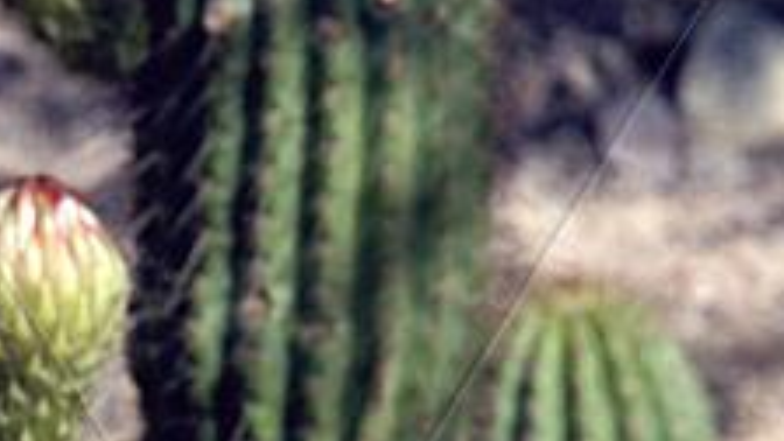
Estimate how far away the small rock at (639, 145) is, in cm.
145.8
